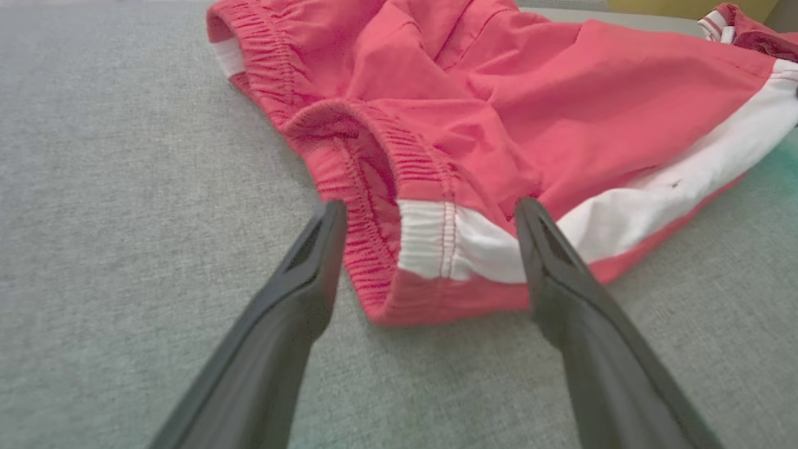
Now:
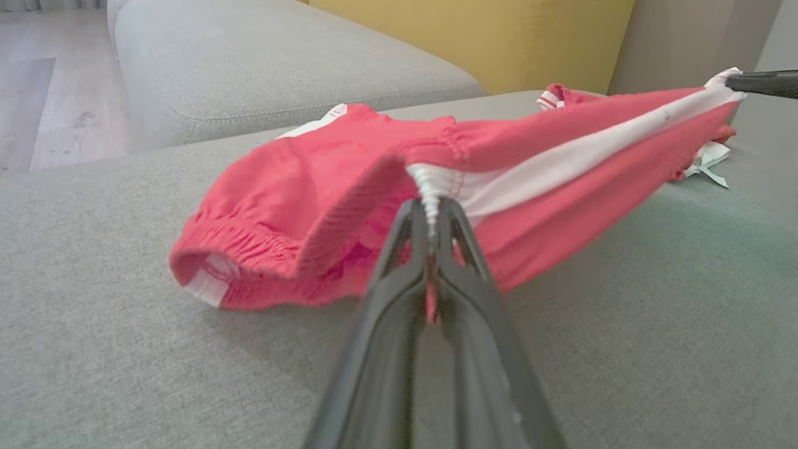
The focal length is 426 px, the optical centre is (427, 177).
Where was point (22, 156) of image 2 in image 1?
[130, 10]
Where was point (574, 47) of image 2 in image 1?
out of view
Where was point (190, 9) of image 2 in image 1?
out of view
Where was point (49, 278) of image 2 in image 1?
[151, 99]
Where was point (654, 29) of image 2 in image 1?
out of view
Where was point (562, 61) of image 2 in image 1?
out of view
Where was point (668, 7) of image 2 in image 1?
out of view
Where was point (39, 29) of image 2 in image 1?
out of view
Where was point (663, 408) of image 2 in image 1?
out of view
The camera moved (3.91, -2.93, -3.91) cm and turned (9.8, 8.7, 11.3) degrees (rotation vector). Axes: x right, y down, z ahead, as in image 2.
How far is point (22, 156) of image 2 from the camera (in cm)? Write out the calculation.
Same point in image 1: (130, 10)
Lens distortion: too large to triangulate
Estimated depth ≈ 104.5 cm
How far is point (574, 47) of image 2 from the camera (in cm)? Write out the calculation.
Same point in image 1: out of view, so can't triangulate
Estimated depth ≈ 83.4 cm
